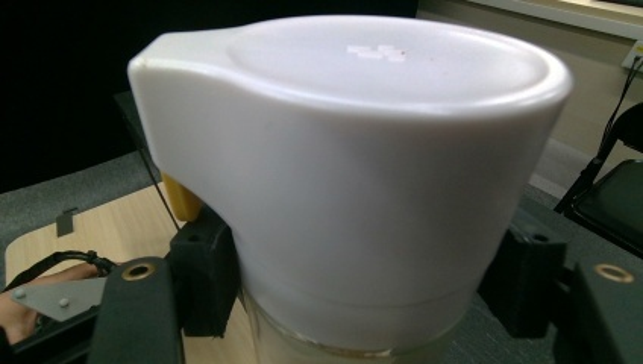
Seen from the camera, the spot at (x=580, y=15) lies at a depth of 1.33 meters.
In the depth comparison of the spot at (x=584, y=196) and the spot at (x=589, y=56), the closer one is the spot at (x=584, y=196).
In camera coordinates, the spot at (x=135, y=226) has a depth of 0.46 meters.
Measured from the camera, the spot at (x=49, y=261) is 0.31 meters away.
Going straight from the spot at (x=49, y=261) to the spot at (x=584, y=196) covers 1.44 meters.
In this image, the depth of the spot at (x=129, y=34) is roughly 1.11 meters.
